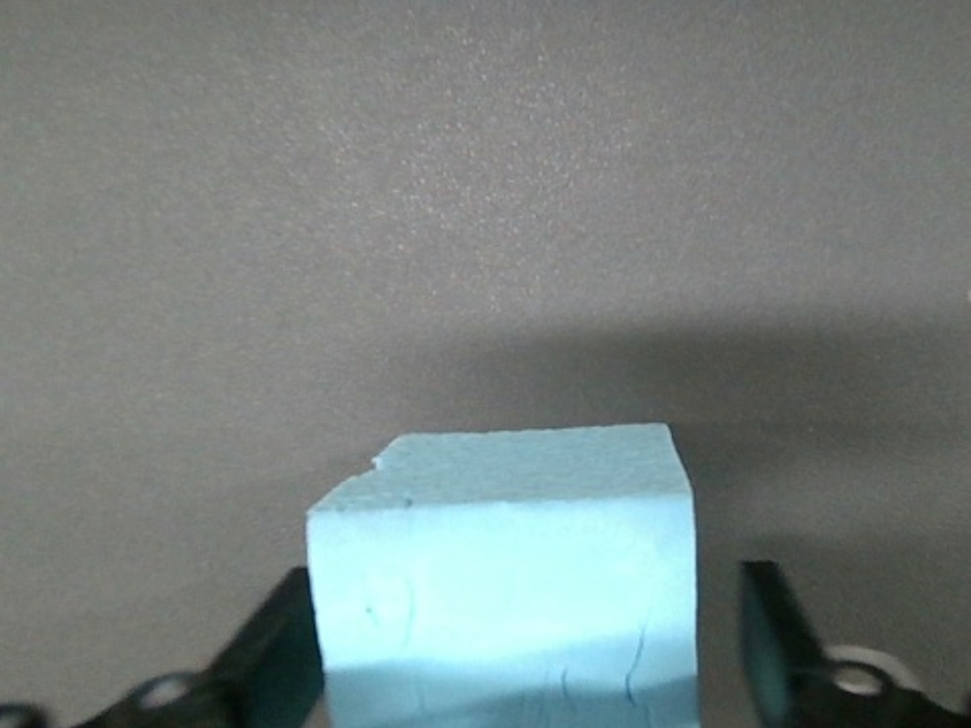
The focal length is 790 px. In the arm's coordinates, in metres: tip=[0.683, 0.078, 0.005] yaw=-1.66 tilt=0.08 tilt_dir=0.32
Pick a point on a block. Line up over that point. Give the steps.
Block: pixel (510, 609)
Spot straight below the gripper: (539, 622)
Gap right in the image ~ 0.002 m
Gap up in the image ~ 0.024 m
Image right, in the arm's axes = (cos(yaw), sin(yaw)) = (cos(-1.66), sin(-1.66)) = (-0.089, -0.996)
Image up, in the arm's axes = (-sin(yaw), cos(yaw)) = (0.996, -0.089)
Move = gap right * image right + gap up * image up = 0.002 * (-0.089, -0.996) + 0.024 * (0.996, -0.089) = (0.024, -0.004) m
Target = tip + move = (0.683, 0.078) + (0.024, -0.004) = (0.707, 0.074) m
Length of the move = sqrt(0.024**2 + (-0.004)**2) = 0.024 m
Lined up before moving (within 0.02 m)? 0.024 >= 0.02, so no
